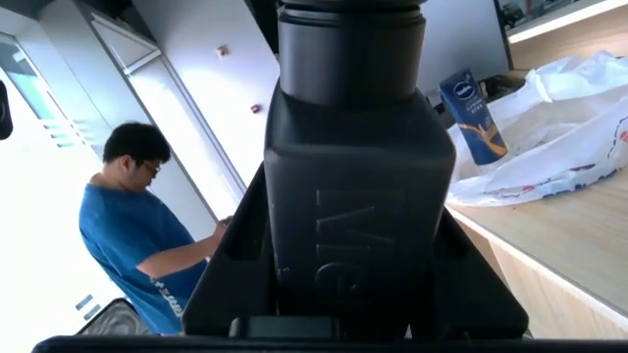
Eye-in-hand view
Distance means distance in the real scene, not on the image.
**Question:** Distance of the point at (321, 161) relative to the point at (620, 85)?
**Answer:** Around 53.0 cm.

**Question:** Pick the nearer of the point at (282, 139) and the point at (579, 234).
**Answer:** The point at (282, 139), I think.

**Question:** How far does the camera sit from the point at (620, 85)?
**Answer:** 40.1 cm, roughly.

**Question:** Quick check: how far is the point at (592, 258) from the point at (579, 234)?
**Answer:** It comes to 3.7 cm.

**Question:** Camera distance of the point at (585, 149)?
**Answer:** The point at (585, 149) sits about 37.8 cm away.

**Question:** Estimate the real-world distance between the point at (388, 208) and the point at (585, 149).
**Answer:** ~44.3 cm

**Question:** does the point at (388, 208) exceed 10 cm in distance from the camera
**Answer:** No.

